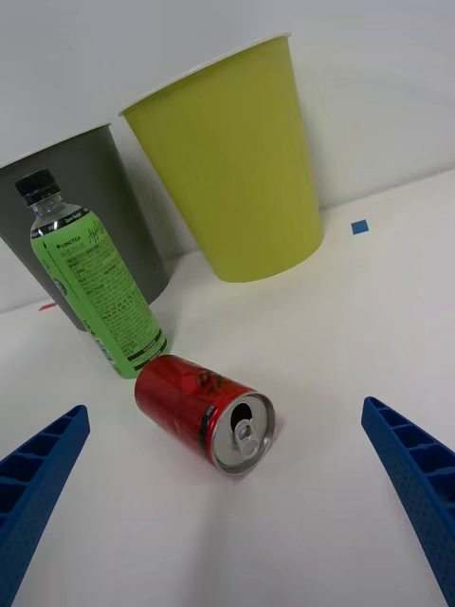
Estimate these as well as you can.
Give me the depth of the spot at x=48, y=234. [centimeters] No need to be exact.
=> 31 cm.
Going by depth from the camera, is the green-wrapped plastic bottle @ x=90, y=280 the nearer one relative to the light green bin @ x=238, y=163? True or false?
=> True.
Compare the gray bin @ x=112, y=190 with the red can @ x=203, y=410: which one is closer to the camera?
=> The red can.
